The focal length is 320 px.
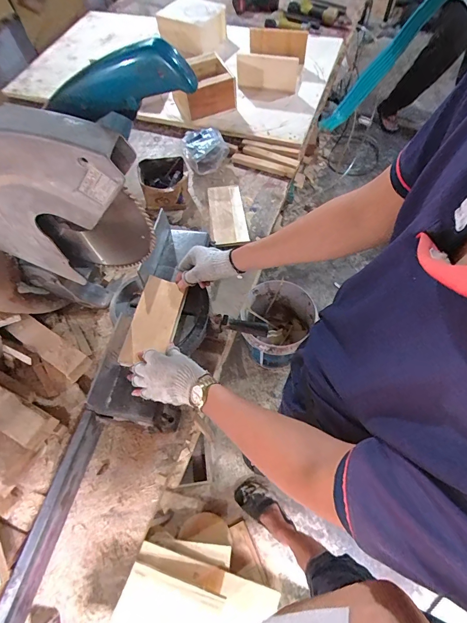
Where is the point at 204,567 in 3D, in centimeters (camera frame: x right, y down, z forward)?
(-9.2, 82.2, 102.8)

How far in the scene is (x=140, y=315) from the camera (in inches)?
25.88

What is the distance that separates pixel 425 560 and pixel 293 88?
1.155m

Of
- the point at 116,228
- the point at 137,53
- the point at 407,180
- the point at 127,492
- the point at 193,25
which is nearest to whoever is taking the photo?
the point at 137,53

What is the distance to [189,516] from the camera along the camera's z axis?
46.18 inches

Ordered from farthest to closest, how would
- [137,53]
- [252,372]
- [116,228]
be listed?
1. [252,372]
2. [116,228]
3. [137,53]

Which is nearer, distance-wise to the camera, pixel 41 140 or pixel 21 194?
pixel 41 140

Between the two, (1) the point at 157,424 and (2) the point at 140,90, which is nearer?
(2) the point at 140,90

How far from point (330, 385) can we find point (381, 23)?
2611 mm

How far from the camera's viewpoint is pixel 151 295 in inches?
26.38

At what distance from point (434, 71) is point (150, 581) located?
8.315 feet

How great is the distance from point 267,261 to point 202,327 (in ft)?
0.651

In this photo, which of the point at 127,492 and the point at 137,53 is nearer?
the point at 137,53

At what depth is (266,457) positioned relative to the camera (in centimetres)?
36.8

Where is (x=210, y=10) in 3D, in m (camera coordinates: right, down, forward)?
(-0.074, -0.964, 1.025)

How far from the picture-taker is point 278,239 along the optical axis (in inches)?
22.08

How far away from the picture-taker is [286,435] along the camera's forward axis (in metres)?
0.380

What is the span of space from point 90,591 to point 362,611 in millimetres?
481

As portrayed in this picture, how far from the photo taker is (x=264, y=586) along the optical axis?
3.371 feet

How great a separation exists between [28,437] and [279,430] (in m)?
0.404

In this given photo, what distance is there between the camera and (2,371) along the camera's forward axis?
627 millimetres

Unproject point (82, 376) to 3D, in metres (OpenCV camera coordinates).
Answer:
(-0.291, 0.125, 0.614)

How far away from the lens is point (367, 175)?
1843mm
